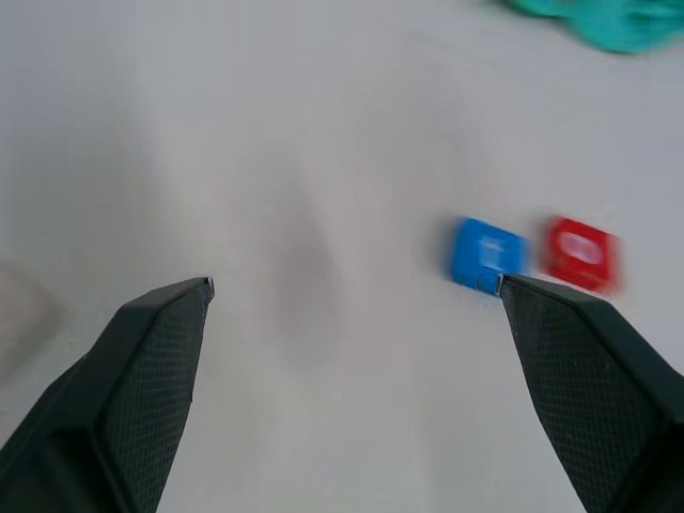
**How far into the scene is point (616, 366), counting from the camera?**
62 mm from the camera.

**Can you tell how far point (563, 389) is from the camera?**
Around 75 mm.

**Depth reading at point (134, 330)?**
Roughly 68 mm.

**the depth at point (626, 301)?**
It's roughly 190 mm from the lens.

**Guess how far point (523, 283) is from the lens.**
Looks like 92 mm.

